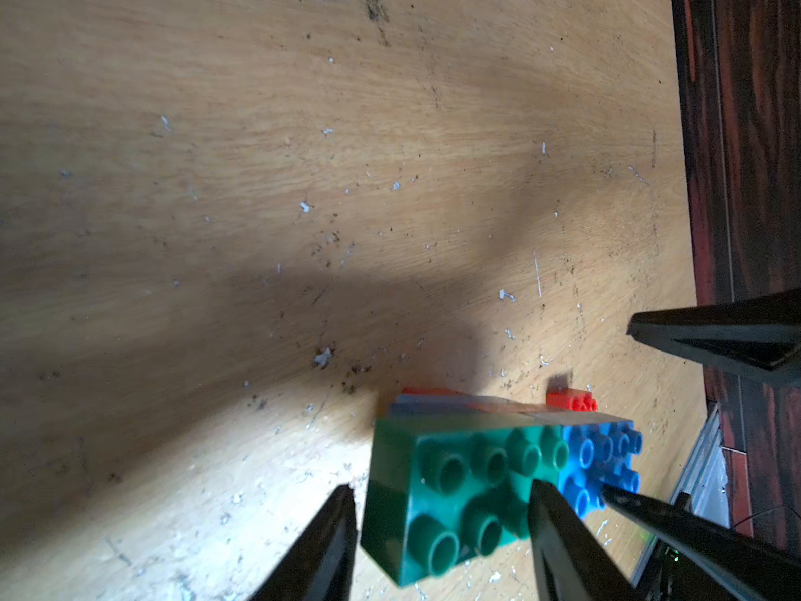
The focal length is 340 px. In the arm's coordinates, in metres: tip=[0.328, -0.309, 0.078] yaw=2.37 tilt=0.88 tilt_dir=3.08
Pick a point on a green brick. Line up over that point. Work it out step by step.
Green brick: at (453, 472)
Where the gripper would land: (437, 499)
Error right in the image ~ -0.003 m
Error up in the image ~ 0.011 m
Image right, in the arm's axes = (cos(yaw), sin(yaw)) = (cos(2.37), sin(2.37)) = (-0.717, 0.697)
Image up, in the arm's axes = (-sin(yaw), cos(yaw)) = (-0.697, -0.717)
Move = error right * image right + error up * image up = -0.003 * (-0.717, 0.697) + 0.011 * (-0.697, -0.717) = (-0.006, -0.010) m
Target = tip + move = (0.328, -0.309) + (-0.006, -0.010) = (0.322, -0.319) m
Distance to move = sqrt((-0.006)**2 + (-0.010)**2) = 0.012 m
Lined up before the move (within 0.02 m)? 0.012 < 0.02, so yes
